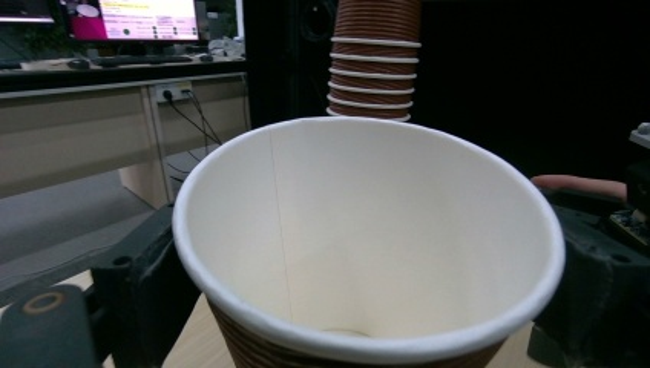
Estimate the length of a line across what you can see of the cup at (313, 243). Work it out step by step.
Physical size ≈ 7.6 cm
Endpoints: (175, 243), (563, 243)
Size in the image = 563 - 175 = 388 px
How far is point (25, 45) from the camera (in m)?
2.962
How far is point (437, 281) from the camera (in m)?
0.111
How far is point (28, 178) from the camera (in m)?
1.242
